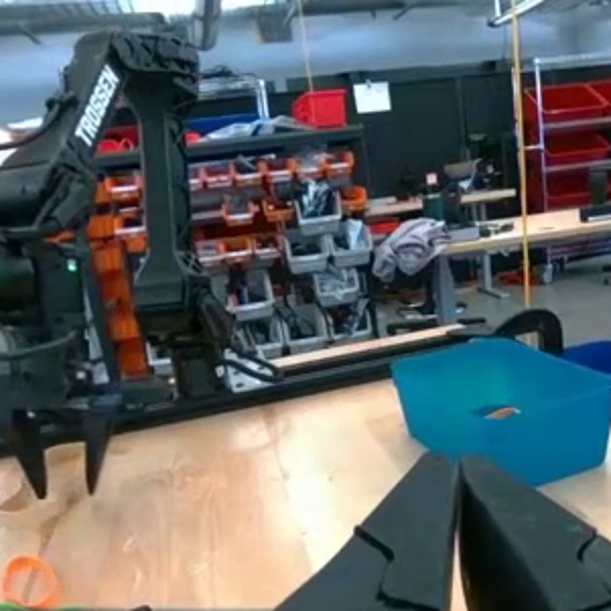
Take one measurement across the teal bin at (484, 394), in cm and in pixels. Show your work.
Physical size ~ 20.0 cm
Edge pixels: (392, 368), (607, 442)
Apparent size = sqrt((607 - 392)**2 + (442 - 368)**2) = 227 px
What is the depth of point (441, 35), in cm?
471.2
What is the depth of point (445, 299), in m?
2.544
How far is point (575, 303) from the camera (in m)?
4.007
